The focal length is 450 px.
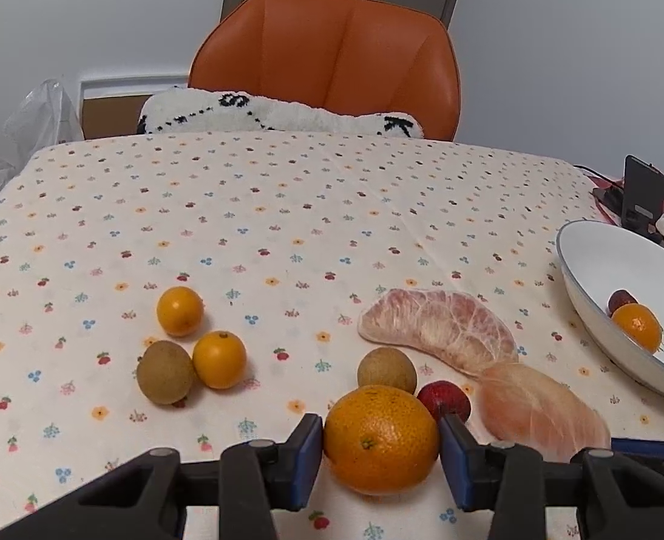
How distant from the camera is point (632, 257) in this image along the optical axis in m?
0.344

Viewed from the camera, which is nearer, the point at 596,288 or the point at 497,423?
the point at 497,423

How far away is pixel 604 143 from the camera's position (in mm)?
1038

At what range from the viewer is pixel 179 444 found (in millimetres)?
170

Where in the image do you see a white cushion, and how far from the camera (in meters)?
(279, 115), 0.715 meters

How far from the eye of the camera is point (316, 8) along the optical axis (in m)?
0.756

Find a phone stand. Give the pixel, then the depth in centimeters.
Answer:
(649,197), 47.1 centimeters

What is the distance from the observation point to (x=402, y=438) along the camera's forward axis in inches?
5.36

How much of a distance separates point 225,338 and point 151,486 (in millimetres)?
118

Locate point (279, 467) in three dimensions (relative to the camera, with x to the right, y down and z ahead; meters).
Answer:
(-0.014, 0.049, 0.105)

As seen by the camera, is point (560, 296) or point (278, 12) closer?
point (560, 296)

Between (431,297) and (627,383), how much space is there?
147 mm

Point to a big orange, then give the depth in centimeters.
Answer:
(379, 446), 13.5 centimeters

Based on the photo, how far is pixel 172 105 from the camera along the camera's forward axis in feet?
2.284

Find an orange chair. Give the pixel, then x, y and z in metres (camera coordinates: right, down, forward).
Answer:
[328, 58], at (-0.016, -0.399, 0.785)

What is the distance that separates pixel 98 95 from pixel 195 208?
139.1 cm

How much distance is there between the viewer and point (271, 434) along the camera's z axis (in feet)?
0.601

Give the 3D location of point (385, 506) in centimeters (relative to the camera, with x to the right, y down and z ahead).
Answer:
(2.0, 9.4, 16.2)

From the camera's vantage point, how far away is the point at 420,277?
0.296 metres

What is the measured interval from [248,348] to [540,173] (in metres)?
0.480

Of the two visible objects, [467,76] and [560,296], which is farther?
[467,76]
